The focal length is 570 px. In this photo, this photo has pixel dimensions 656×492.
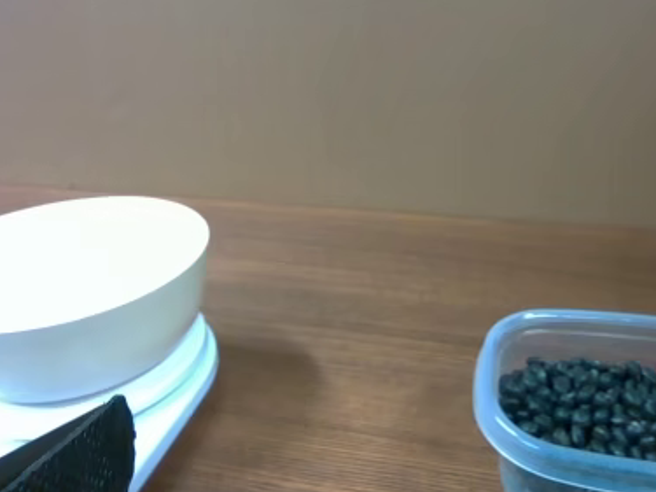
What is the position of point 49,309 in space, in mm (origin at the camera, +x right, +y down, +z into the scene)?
(-190, 43, 425)

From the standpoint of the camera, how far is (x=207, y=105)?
656 millimetres

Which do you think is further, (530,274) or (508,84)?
(508,84)

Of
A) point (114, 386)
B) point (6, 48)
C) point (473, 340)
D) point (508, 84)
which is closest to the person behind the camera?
point (114, 386)

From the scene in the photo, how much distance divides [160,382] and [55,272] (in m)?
0.14

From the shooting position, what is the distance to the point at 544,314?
12.46 inches

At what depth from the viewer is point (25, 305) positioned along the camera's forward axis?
0.42 m

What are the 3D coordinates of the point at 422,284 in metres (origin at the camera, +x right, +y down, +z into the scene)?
(0.085, 0.034, 0.498)

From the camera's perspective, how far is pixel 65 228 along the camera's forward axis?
432 millimetres

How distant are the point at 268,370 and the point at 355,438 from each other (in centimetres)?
9.2

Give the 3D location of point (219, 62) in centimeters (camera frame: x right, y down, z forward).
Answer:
(-11.4, -19.9, 62.8)

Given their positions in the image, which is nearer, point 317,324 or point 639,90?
point 317,324

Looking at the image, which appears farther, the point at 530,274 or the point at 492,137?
the point at 492,137

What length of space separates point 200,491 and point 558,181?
446 millimetres

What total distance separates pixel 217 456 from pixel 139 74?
0.47 metres

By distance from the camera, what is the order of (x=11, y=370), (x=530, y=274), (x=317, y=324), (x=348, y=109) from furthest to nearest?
(x=348, y=109) → (x=530, y=274) → (x=317, y=324) → (x=11, y=370)

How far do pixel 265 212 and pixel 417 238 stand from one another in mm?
183

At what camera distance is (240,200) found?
0.69m

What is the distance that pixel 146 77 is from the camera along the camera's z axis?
2.175 feet

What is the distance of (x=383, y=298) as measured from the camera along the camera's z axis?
0.48 metres

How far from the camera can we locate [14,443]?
1.096ft

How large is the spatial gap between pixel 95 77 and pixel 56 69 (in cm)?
4.7

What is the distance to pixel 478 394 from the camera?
27.2 centimetres
